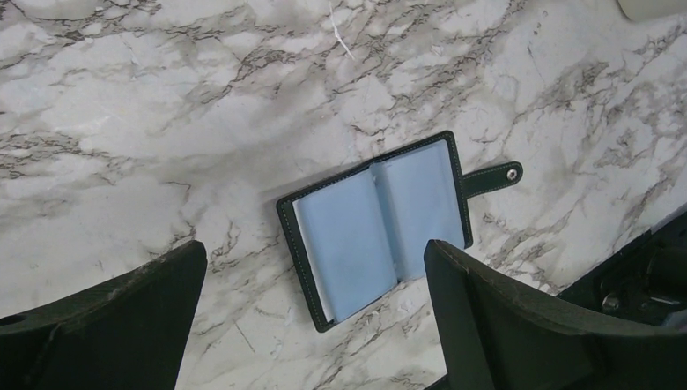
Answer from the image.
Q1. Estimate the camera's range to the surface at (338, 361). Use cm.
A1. around 30.1 cm

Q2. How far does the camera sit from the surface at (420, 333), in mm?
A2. around 332 mm

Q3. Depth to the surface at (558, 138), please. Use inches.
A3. around 14.4 in

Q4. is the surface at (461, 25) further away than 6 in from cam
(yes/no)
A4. yes

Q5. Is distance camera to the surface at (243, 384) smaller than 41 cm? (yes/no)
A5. yes

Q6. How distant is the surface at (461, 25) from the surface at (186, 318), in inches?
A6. around 11.3 in

